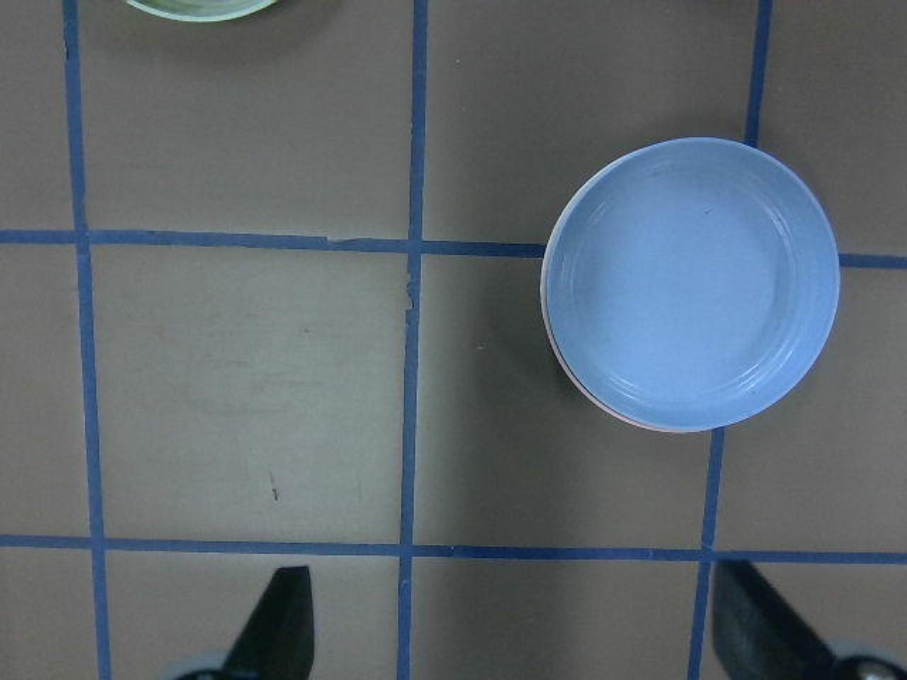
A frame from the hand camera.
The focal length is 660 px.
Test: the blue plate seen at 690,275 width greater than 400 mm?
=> No
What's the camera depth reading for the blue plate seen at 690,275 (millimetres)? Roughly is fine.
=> Its depth is about 500 mm.
